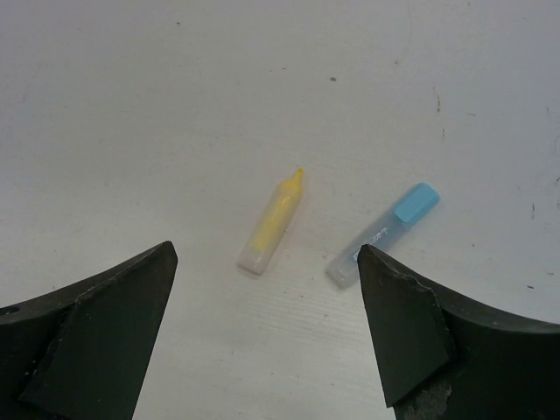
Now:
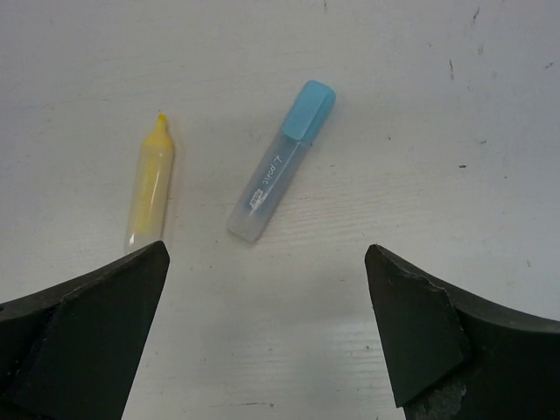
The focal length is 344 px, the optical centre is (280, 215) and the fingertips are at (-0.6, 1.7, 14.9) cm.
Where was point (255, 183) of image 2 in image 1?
[362, 242]
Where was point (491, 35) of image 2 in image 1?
out of view
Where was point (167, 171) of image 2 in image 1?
[291, 211]
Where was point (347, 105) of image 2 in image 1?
[445, 210]
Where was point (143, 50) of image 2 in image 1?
[298, 121]
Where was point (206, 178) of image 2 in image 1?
[319, 226]
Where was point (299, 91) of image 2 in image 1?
[412, 187]
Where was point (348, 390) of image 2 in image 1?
out of view
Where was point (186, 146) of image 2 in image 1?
[311, 198]
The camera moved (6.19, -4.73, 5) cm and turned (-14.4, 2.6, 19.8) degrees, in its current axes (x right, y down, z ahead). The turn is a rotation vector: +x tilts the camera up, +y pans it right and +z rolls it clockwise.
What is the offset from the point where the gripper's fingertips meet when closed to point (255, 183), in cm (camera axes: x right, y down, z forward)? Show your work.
Same point in image 1: (362, 242)
Lens distortion: small
With the camera's turn undone = (362, 242) rotated by (14.4, -2.6, -19.8) degrees = (337, 129)
Disparity in x = 337 - 255 = 82 px
Pixels from centre = 337 - 280 = 57 px
Depth = (focal length · move right - pixels from centre · move ahead) / disparity = (344 · 6.19 - 57 · 5) / 82 = (2129.36 - 285) / 82 = 1844.36 / 82 = 22.5 cm
Right of the camera = (x - centre x) · depth / focal length = (255 - 280) · 22.5 / 344 = -1.6 cm
Down from the camera = (y - centre y) · depth / focal length = (183 - 215) · 22.5 / 344 = -2.1 cm
Offset = (right, down, depth) - fingertips = (-1.6, -2.1, 22.5) - (-0.6, 1.7, 14.9) = (-1.0, -3.8, 7.6) cm
Between the fingers? no
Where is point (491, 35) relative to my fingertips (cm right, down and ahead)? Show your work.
Same point in image 1: out of view, so can't triangulate
Estimated depth ≈ 23.6 cm
Right of the camera ≈ 14.7 cm
Down from the camera ≈ -12.5 cm
Offset = (right, down, depth) - fingertips = (14.7, -12.5, 23.6) - (-0.6, 1.7, 14.9) = (15.3, -14.2, 8.7) cm
Between the fingers? no
